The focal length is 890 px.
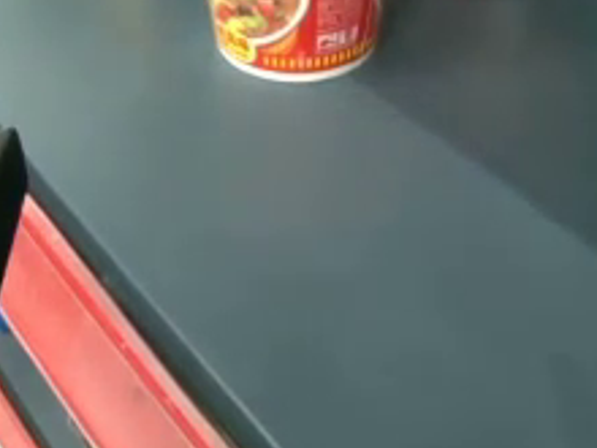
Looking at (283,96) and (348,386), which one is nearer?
(348,386)

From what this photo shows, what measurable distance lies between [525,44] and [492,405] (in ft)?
0.588

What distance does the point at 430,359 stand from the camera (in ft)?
0.890

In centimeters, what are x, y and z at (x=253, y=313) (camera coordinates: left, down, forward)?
(1.4, 2.9, 28.6)

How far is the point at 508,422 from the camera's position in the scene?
0.256 metres

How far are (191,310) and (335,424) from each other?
0.202ft

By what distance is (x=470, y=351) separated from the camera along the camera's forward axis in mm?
272

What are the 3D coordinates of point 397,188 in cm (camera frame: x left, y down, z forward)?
(-3.6, -1.3, 32.1)

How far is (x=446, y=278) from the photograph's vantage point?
0.958 feet

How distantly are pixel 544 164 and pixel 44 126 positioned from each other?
0.639ft

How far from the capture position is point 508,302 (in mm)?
284

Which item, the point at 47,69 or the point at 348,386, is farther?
the point at 47,69

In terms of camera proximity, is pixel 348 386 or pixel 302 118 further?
pixel 302 118

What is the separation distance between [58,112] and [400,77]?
141mm

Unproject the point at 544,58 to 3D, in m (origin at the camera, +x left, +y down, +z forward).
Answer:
(-0.104, -0.070, 0.368)

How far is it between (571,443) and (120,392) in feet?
0.463

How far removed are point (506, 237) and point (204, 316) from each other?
0.106 meters

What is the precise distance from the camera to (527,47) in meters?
0.374

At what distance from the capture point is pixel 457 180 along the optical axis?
1.055 feet

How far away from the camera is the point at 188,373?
27.6cm

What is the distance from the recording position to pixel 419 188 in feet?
1.052
